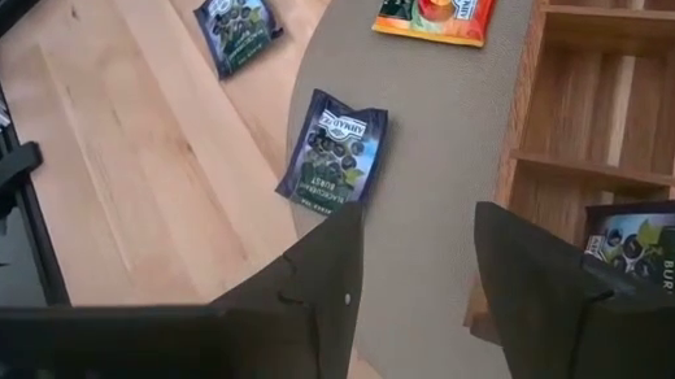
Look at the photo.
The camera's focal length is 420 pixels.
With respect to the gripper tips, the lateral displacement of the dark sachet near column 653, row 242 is 9.6 cm right.
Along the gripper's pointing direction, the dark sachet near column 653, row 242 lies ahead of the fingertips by 4.5 cm.
